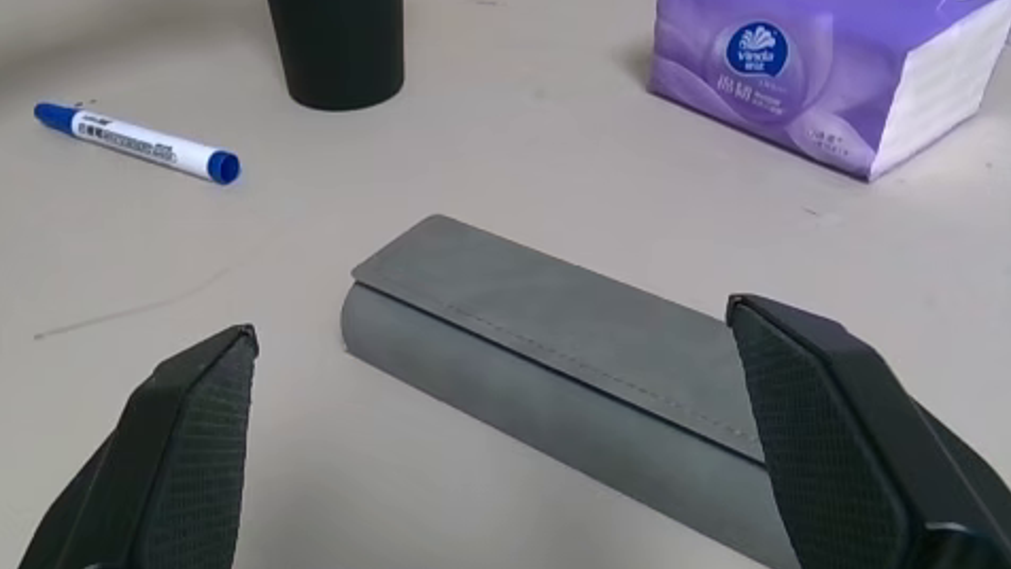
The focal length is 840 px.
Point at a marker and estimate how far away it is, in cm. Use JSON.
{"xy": [209, 162], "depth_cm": 36.6}
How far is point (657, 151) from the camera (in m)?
0.37
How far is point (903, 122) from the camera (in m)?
0.33
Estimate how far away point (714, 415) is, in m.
0.21
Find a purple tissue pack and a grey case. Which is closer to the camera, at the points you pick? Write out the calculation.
Purple tissue pack: at (846, 45), depth ≈ 32.2 cm
Grey case: at (614, 378), depth ≈ 22.7 cm
Depths: 22.7 < 32.2
Closer to the camera: grey case
